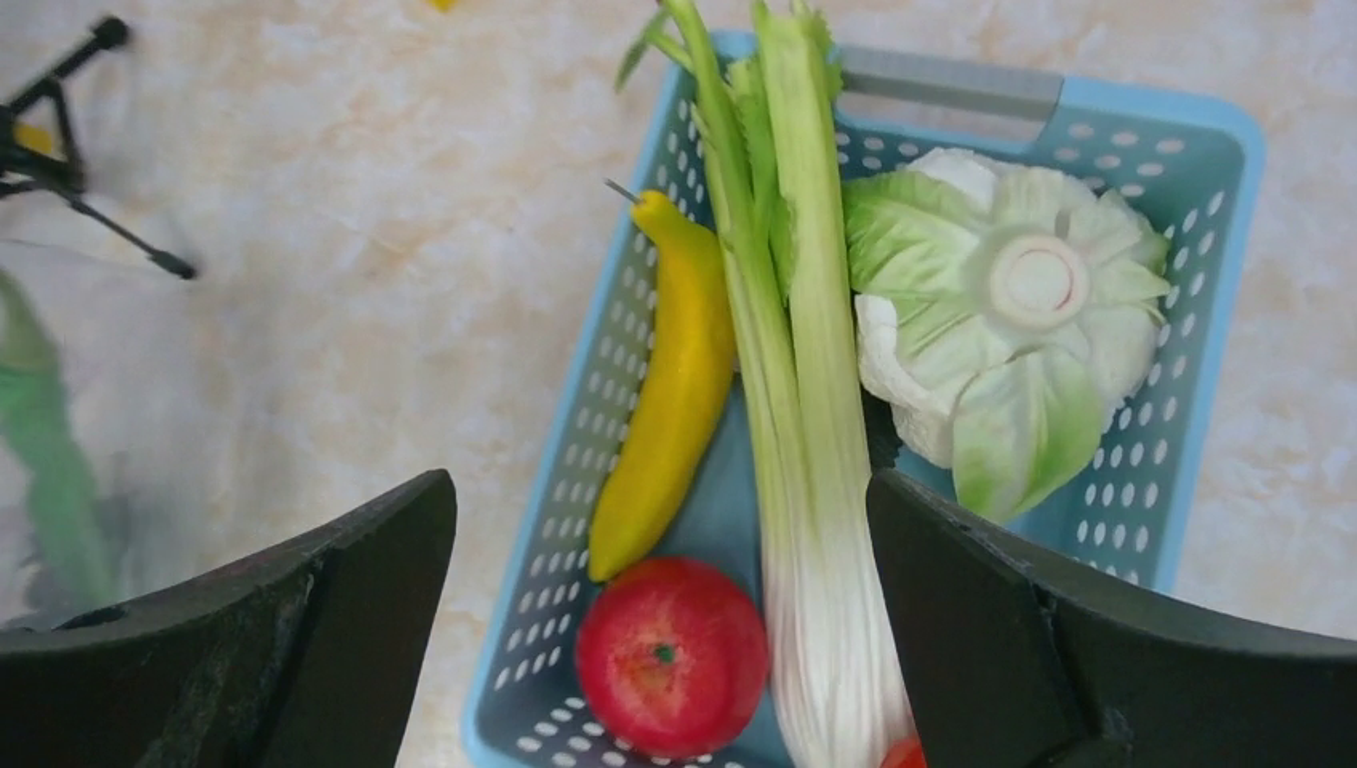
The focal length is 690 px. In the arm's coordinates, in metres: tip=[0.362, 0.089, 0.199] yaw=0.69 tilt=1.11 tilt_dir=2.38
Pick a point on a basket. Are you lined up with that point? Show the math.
Basket: pixel (1165, 144)
Where the gripper would land, going straight down: (754, 520)
Error right in the image: about 0.158 m
Error up in the image: about 0.127 m
Image right, in the arm's axes = (cos(yaw), sin(yaw)) = (cos(0.69), sin(0.69)) = (0.771, 0.637)
Image up, in the arm's axes = (-sin(yaw), cos(yaw)) = (-0.637, 0.771)
Move = error right * image right + error up * image up = 0.158 * (0.771, 0.637) + 0.127 * (-0.637, 0.771) = (0.041, 0.199) m
Goal = tip + move = (0.362, 0.089) + (0.041, 0.199) = (0.403, 0.288) m
Distance to move = sqrt(0.041^2 + 0.199^2) = 0.203 m
Lined up (within 0.02 m)? 0.203 >= 0.02, so no
